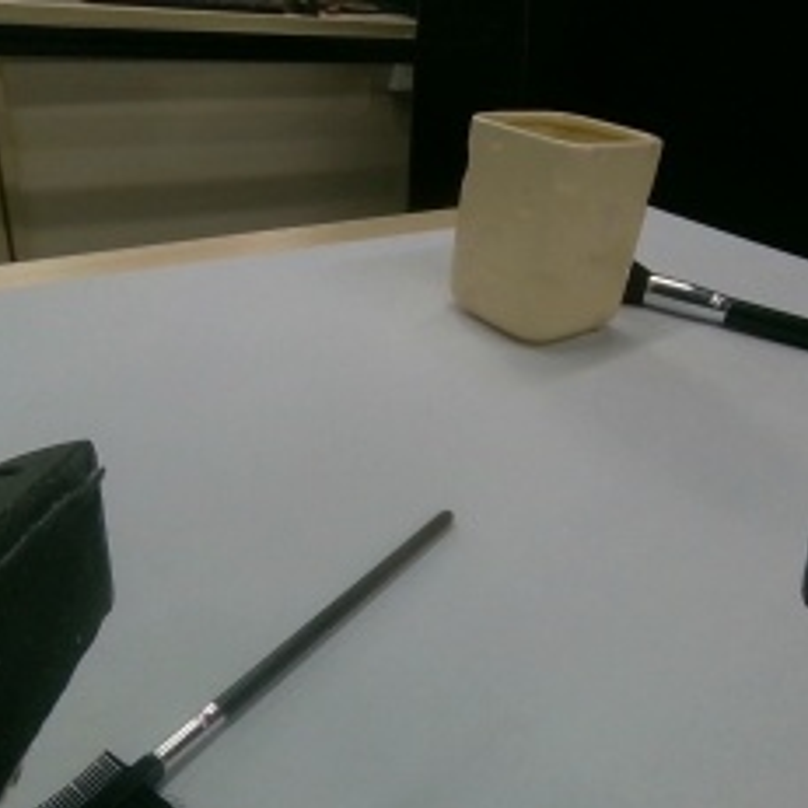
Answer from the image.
Does the width of the cup exceed 16 cm? Answer in JSON.
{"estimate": false}
When you look at this picture and think about how far things are from the camera, which would you say is nearer, the cup or the handle at (795, 330)? Answer in JSON.
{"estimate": "cup"}
